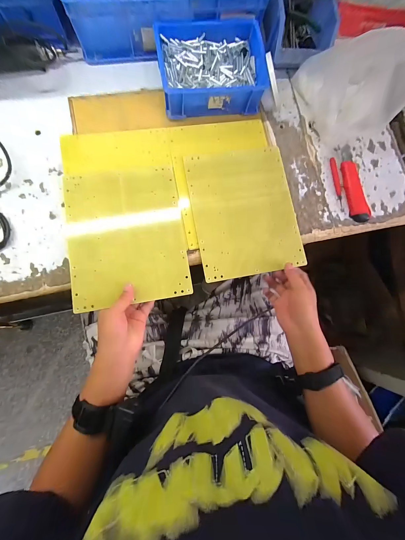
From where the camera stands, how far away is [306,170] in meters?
0.456

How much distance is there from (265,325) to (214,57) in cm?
54.9

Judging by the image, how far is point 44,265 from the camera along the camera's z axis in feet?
1.240

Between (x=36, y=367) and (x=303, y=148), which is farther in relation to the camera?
(x=36, y=367)

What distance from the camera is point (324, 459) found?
24.2 cm

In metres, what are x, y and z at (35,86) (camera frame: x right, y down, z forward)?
(-0.311, -0.342, 0.418)

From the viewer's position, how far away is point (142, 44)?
43.3cm

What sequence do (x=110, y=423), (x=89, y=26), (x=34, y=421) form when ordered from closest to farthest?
(x=110, y=423), (x=89, y=26), (x=34, y=421)

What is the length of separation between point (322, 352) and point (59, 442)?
0.407 meters

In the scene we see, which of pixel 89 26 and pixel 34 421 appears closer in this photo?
pixel 89 26

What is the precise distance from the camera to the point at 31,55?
1.311ft

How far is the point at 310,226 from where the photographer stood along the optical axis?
0.441m

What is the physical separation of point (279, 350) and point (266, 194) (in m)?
0.332

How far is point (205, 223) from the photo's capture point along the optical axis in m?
0.415

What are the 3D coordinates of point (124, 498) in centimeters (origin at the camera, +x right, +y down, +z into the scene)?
(-7.5, 21.9, 21.5)

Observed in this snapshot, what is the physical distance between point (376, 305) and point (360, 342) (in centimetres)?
16.4

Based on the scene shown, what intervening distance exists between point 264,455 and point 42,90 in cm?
66.8

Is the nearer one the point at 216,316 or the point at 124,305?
the point at 124,305

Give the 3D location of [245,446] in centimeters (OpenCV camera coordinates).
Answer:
(4.8, 19.5, 24.7)

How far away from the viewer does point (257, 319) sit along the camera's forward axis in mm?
507

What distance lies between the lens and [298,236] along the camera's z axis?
16.86 inches

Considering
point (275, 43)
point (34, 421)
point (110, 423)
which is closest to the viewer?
point (110, 423)

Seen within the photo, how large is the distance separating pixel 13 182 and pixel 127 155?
0.202m
